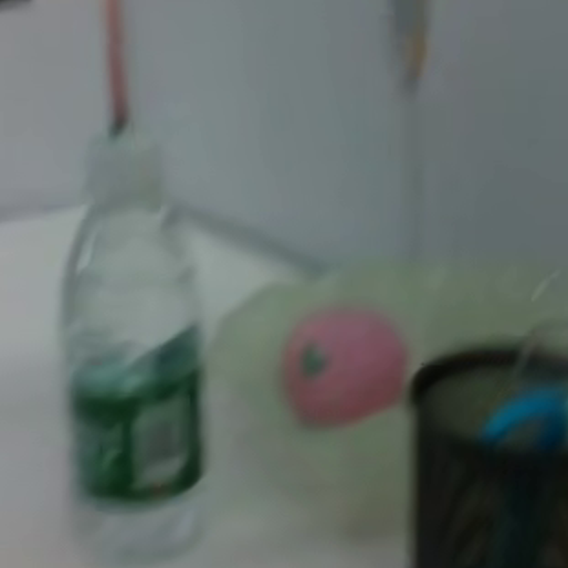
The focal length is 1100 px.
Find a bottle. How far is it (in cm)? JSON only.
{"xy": [128, 285], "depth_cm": 44.9}
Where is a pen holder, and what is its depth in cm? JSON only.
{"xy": [523, 530], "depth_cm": 36.9}
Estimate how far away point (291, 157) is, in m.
0.824
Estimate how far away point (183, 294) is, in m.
0.459
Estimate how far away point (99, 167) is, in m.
0.436
